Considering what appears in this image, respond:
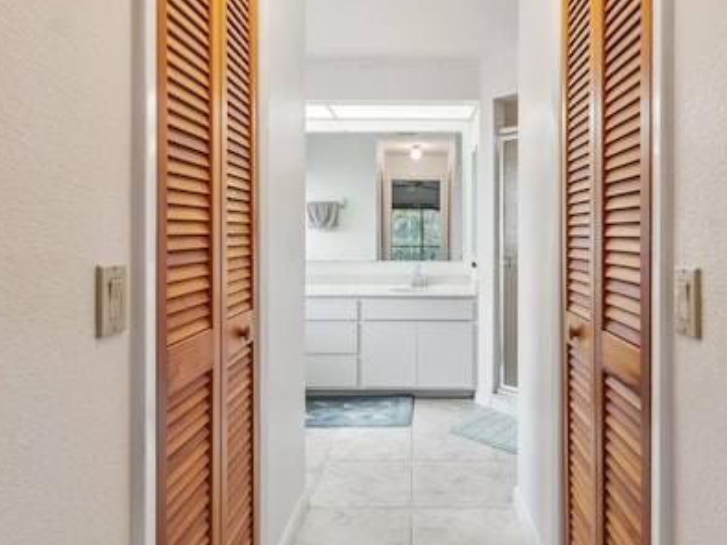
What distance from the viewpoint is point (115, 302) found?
0.99 meters

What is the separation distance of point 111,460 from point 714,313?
3.18ft

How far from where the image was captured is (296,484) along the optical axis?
2412 millimetres

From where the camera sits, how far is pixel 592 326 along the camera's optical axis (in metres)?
1.42

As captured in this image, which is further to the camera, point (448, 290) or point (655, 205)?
point (448, 290)

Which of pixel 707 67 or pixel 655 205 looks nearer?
pixel 707 67

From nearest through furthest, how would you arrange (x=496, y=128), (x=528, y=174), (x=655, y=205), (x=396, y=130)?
(x=655, y=205)
(x=528, y=174)
(x=496, y=128)
(x=396, y=130)

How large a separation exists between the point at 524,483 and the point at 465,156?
2737 mm

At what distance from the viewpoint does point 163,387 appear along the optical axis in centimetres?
117

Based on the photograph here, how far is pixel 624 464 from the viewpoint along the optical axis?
124 centimetres

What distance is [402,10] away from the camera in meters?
3.00

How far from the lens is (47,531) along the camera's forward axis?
86cm

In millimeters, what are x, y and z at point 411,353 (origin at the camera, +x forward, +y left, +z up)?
(4112, -343, -548)

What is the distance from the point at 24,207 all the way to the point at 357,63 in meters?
3.45

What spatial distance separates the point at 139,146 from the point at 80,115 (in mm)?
155

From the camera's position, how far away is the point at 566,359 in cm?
174

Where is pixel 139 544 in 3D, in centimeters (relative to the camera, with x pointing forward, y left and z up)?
(109, 37, -46)

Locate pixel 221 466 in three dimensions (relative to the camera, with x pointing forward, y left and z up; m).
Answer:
(1.51, 0.34, -0.46)

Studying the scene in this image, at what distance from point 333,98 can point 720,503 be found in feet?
11.6

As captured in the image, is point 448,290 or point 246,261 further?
point 448,290

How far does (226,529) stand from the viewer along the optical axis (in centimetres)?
157

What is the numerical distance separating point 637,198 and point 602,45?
1.34ft

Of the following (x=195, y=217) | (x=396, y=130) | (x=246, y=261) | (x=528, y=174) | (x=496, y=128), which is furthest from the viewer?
(x=396, y=130)
